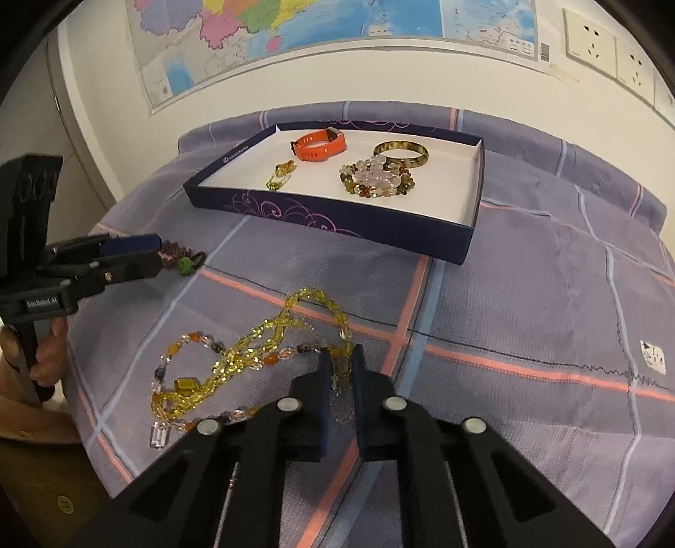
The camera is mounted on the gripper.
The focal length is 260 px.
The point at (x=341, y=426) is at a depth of 0.11 meters.
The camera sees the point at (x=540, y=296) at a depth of 0.13 meters.
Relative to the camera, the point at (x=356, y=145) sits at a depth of 0.29 meters.
